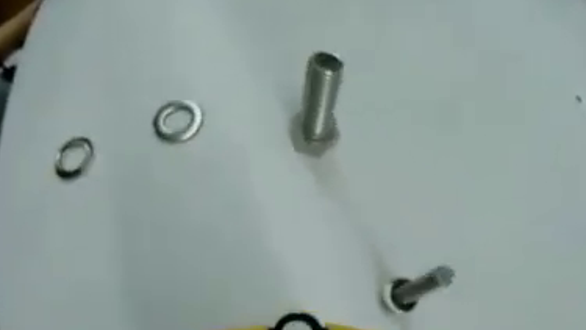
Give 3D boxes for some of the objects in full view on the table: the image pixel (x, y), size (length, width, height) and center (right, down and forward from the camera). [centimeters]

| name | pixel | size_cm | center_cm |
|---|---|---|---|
| silver metal bolt | [402, 296] | [1.7, 1.1, 5.9] | [5.7, 5.9, 14.0] |
| silver metal bolt | [314, 130] | [3.1, 1.8, 6.6] | [1.2, -3.4, 18.8] |

